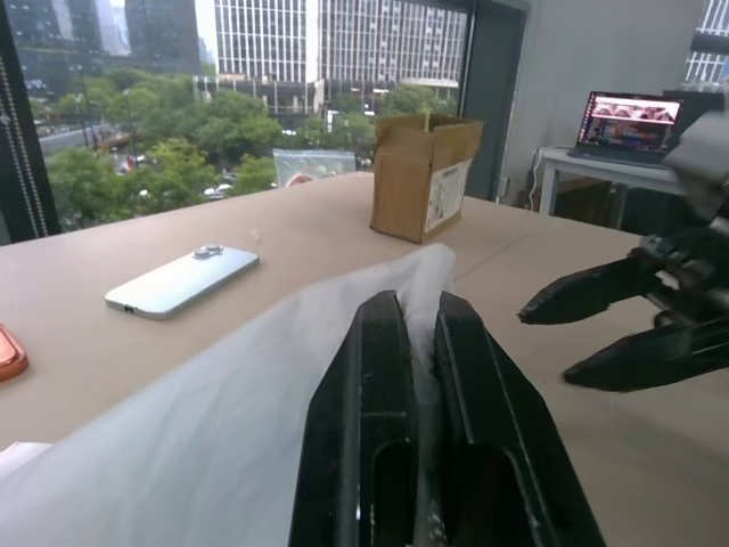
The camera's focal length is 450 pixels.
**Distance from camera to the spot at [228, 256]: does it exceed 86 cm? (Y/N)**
N

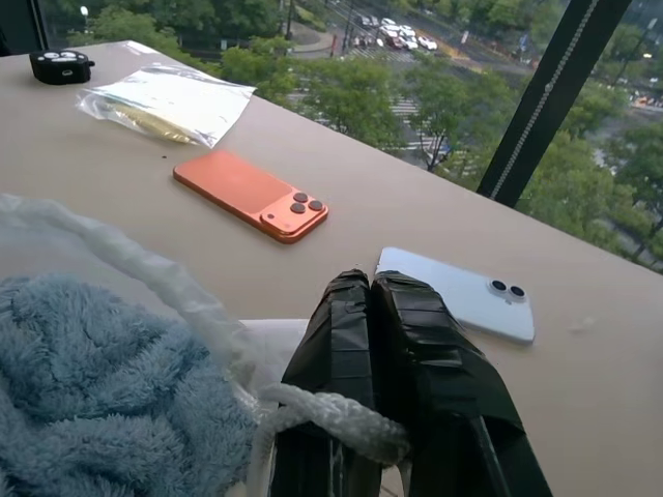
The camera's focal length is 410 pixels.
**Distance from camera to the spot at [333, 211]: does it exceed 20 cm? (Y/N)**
Y

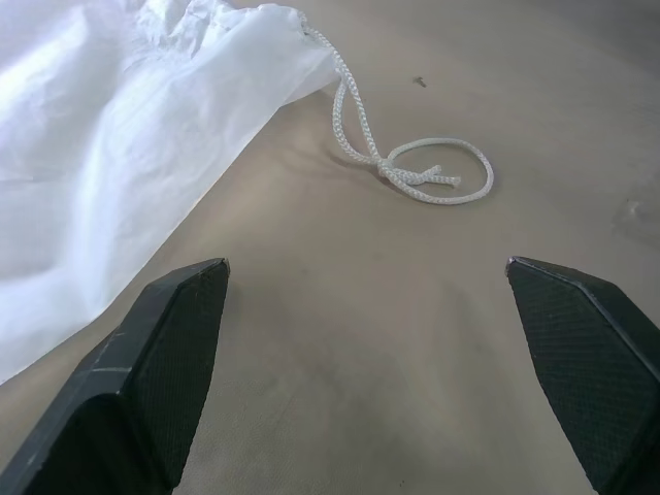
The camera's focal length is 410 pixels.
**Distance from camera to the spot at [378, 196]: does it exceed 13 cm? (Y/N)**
Y

